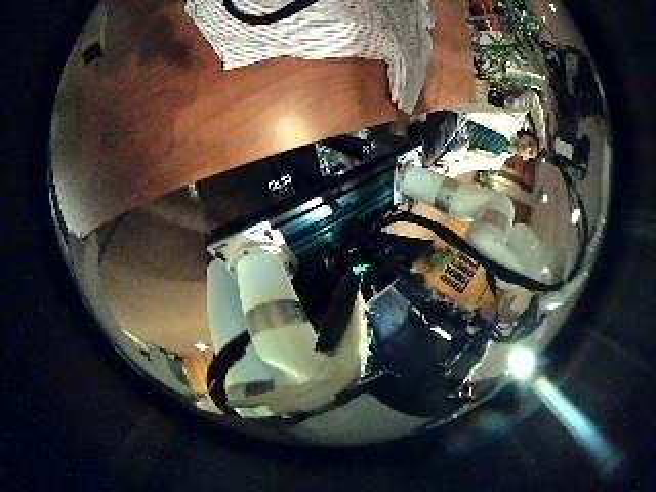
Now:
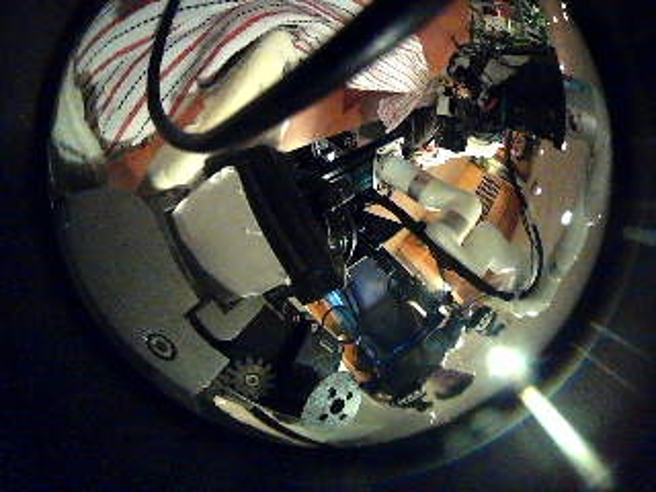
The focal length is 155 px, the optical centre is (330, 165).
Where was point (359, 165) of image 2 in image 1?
[379, 175]
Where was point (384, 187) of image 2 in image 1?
[405, 201]
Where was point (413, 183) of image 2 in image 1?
[440, 190]
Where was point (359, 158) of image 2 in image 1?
[379, 168]
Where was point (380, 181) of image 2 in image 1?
[400, 194]
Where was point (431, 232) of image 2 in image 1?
[470, 241]
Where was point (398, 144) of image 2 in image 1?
[417, 153]
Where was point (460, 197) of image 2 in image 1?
[494, 198]
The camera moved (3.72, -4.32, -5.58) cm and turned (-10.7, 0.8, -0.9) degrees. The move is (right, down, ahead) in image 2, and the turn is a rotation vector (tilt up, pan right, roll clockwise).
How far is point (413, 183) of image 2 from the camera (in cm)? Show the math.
In image 1: (440, 190)
Lens distortion: too large to triangulate
Depth ≈ 39.0 cm
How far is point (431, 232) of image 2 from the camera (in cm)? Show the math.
In image 1: (470, 241)
Lens distortion: too large to triangulate
Depth ≈ 29.2 cm
